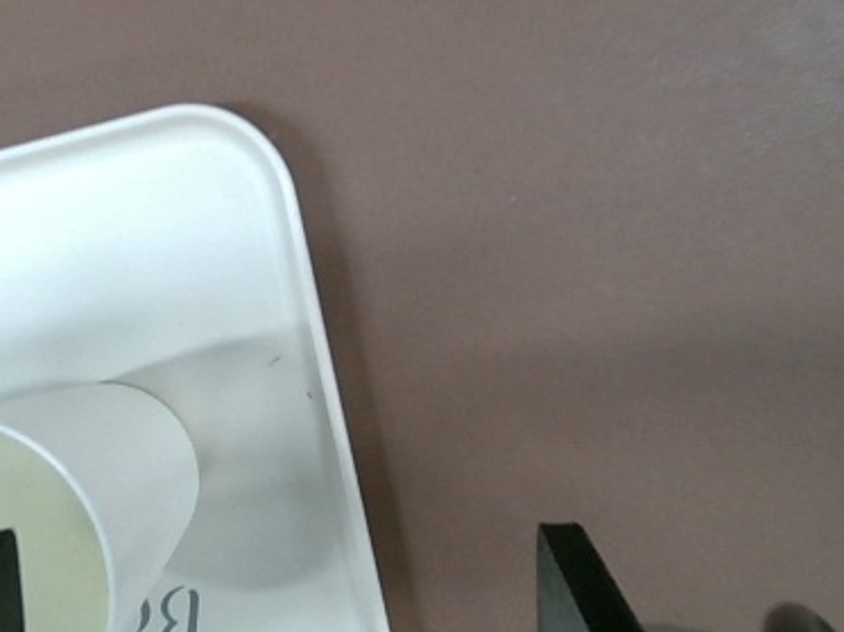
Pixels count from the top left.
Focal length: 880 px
Which side of the frame should the arm head for if it wants to touch the cup: left or right? -> left
Which way does the tray at (132,250) travel if it's shoved outward, away from the photo's middle, left or right? -> left
After a vertical flip of this frame, where would the cup appear: right or left? -> left
